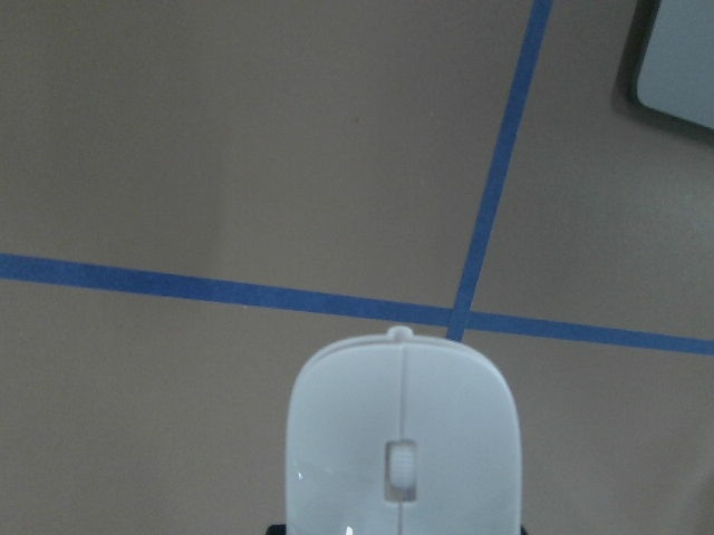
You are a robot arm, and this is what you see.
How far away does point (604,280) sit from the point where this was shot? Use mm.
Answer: That's 297 millimeters.
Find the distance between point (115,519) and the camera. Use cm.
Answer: The camera is 24.3 centimeters from point (115,519).
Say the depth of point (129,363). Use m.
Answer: Maybe 0.227 meters.
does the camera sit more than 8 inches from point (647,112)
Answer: Yes
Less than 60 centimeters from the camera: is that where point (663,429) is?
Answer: Yes
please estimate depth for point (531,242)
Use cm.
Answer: 27.7 centimeters or so.
